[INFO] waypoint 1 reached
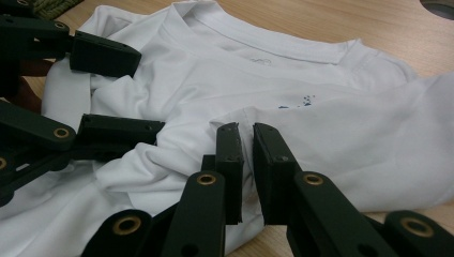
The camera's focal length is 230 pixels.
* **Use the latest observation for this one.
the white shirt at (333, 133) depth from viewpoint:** 10 cm.
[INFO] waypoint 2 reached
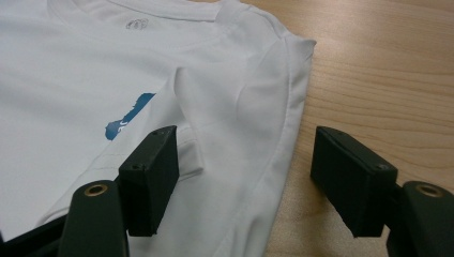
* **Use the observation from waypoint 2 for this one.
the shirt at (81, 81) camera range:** 14 cm.
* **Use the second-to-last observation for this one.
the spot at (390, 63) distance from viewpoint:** 14 cm.
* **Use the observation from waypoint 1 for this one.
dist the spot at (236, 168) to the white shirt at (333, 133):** 5 cm.
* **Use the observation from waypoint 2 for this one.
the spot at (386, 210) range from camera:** 6 cm.
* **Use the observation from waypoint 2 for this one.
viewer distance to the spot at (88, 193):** 6 cm.
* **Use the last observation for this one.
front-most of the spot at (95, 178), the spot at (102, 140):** The spot at (95, 178).
